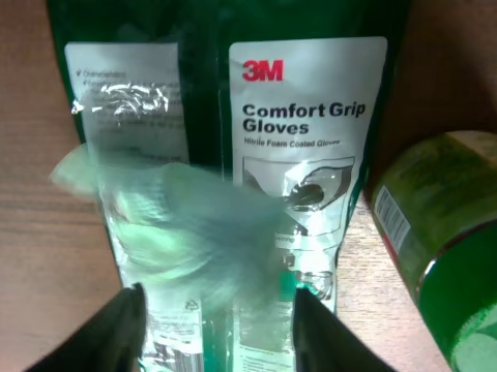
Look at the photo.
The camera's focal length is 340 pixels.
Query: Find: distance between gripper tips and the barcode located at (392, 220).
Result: 8.7 cm
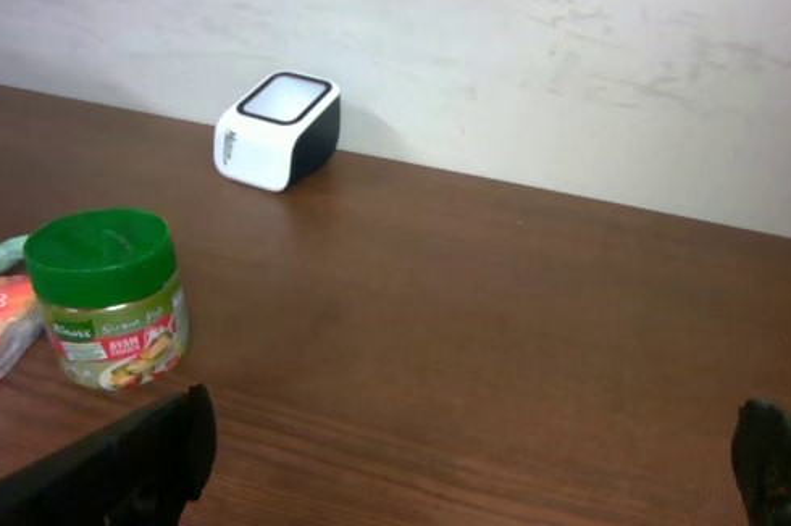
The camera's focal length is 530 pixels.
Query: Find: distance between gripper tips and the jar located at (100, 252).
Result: 25.4 cm
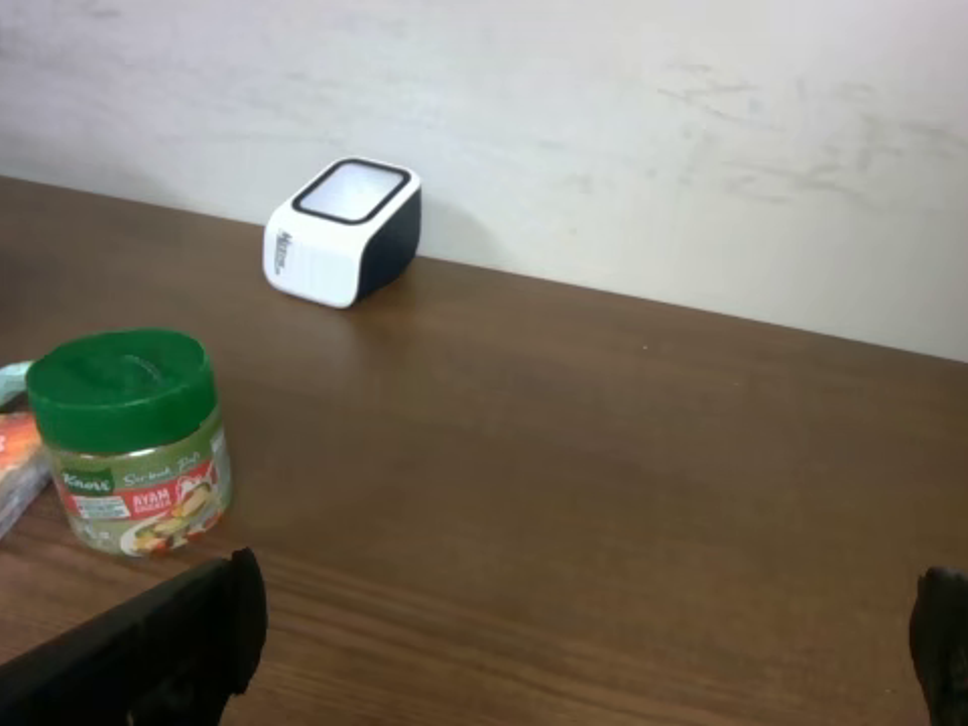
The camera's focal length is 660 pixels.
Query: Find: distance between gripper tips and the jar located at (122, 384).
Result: 25.3 cm
